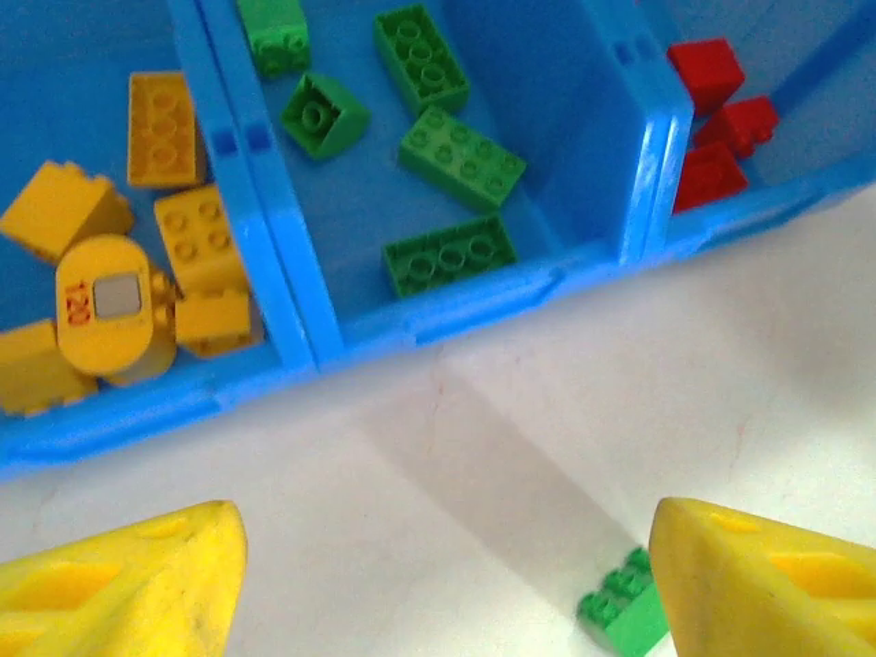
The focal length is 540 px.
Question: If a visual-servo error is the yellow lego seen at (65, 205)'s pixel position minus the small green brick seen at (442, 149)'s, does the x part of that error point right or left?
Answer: left

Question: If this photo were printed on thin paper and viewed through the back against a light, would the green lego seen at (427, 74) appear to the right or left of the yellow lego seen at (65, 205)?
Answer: left

